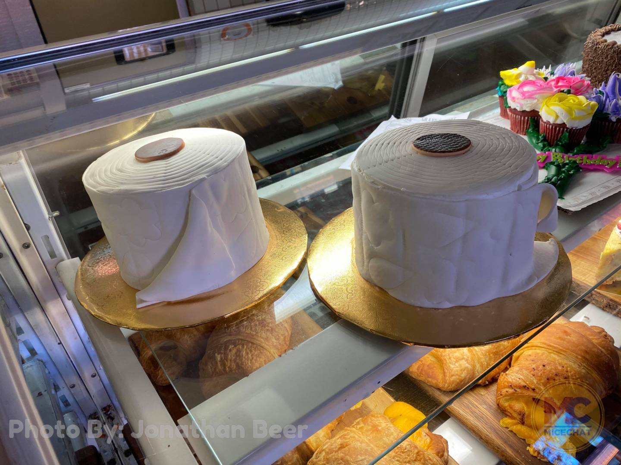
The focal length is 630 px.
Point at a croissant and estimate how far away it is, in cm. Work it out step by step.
Location: (460, 365)
Edge pixels: (406, 374), (519, 343)
Apparent size = √((519 − 406)² + (374 − 343)²) = 117 px
True size ≈ 11.5 cm
Distance from the camera = focal length × true size / apparent size = 630 × 11.5 / 117 = 61.9 cm
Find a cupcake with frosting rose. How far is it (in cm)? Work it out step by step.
Location: (514, 80)
Edge pixels: (498, 104), (533, 61)
Apparent size = √((533 − 498)² + (104 − 61)²) = 55 px
True size ≈ 8.4 cm
Distance from the camera = focal length × true size / apparent size = 630 × 8.4 / 55 = 96.2 cm
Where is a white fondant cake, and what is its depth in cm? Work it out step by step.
Location: (452, 216)
Edge pixels: (353, 203), (553, 229)
Apparent size = √((553 − 353)² + (229 − 203)²) = 202 px
True size ≈ 18.4 cm
Distance from the camera = focal length × true size / apparent size = 630 × 18.4 / 202 = 57.4 cm
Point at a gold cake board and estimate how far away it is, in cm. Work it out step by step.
Location: (424, 320)
Edge pixels: (311, 279), (547, 318)
Apparent size = √((547 − 311)² + (318 − 279)²) = 239 px
True size ≈ 22.6 cm
Distance from the camera = focal length × true size / apparent size = 630 × 22.6 / 239 = 59.6 cm
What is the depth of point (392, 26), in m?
0.643
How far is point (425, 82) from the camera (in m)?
0.986
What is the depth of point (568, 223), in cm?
72.7
